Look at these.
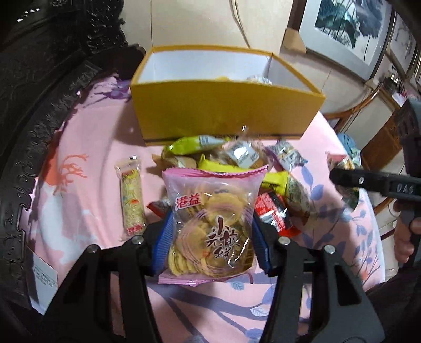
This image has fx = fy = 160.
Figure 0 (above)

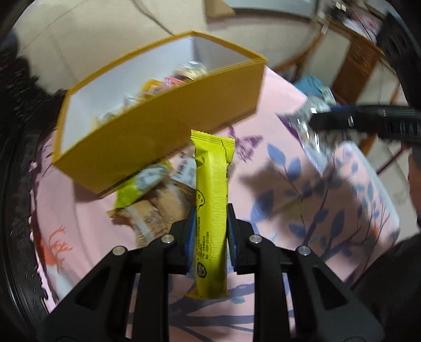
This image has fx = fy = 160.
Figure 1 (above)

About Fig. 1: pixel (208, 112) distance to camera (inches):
9
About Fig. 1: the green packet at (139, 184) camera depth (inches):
7
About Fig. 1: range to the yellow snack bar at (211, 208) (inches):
4
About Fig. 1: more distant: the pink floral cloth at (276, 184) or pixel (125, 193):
pink floral cloth at (276, 184)
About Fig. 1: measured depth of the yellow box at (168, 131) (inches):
8
